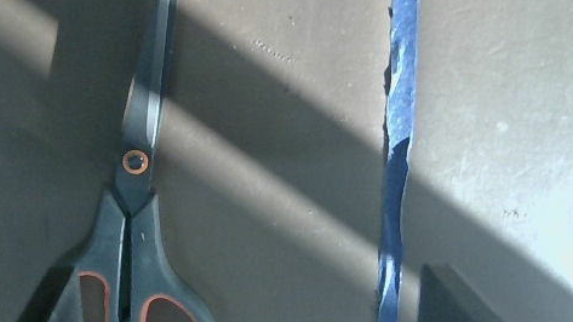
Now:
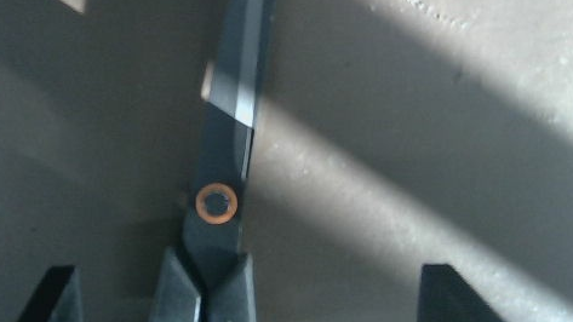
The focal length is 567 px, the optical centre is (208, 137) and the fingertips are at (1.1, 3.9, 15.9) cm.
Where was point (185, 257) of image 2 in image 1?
[116, 193]
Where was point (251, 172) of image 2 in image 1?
[158, 144]
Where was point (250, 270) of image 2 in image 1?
[156, 202]
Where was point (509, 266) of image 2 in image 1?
[318, 208]
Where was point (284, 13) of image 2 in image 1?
[178, 48]
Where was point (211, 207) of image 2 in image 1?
[132, 164]
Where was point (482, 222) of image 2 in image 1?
[301, 180]
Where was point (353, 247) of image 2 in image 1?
[221, 191]
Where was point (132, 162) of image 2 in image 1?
[85, 134]
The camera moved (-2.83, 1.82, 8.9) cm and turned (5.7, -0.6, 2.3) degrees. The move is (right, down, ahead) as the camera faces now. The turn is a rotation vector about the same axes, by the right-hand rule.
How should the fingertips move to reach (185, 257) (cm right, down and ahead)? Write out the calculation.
Match in image 1: (116, 193)
Lens distortion: small
With the camera's turn undone = (116, 193) rotated by (-5.7, 0.6, -2.3) degrees = (124, 254)
Shift in x = 124 - 185 = -61 px
Pixels from centre = 124 - 208 = -84 px
Depth = (focal length · move right - pixels from centre · move ahead) / shift = (567 · (-2.83) - (-84) · 8.9) / (-61) = (-1604.61 - (-747.6)) / (-61) = -857.01 / (-61) = 14.0 cm
Right of the camera = (x - centre x) · depth / focal length = (185 - 208) · 14.0 / 567 = -0.6 cm
Down from the camera = (y - centre y) · depth / focal length = (257 - 137) · 14.0 / 567 = 3.0 cm
Offset = (right, down, depth) - fingertips = (-0.6, 3.0, 14.0) - (1.1, 3.9, 15.9) = (-1.7, -0.9, -1.9) cm
Between the fingers? maybe
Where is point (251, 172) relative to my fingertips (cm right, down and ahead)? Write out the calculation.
Match in image 1: (158, 144)
Lens distortion: small
With the camera's turn undone = (158, 144) rotated by (-5.7, 0.6, -2.3) degrees = (165, 203)
Shift in x = 165 - 251 = -86 px
Pixels from centre = 165 - 208 = -43 px
Depth = (focal length · move right - pixels from centre · move ahead) / shift = (567 · (-2.83) - (-43) · 8.9) / (-86) = (-1604.61 - (-382.7)) / (-86) = -1221.91 / (-86) = 14.2 cm
Right of the camera = (x - centre x) · depth / focal length = (251 - 208) · 14.2 / 567 = 1.1 cm
Down from the camera = (y - centre y) · depth / focal length = (172 - 137) · 14.2 / 567 = 0.9 cm
Offset = (right, down, depth) - fingertips = (1.1, 0.9, 14.2) - (1.1, 3.9, 15.9) = (0.0, -3.0, -1.7) cm
Between the fingers? no
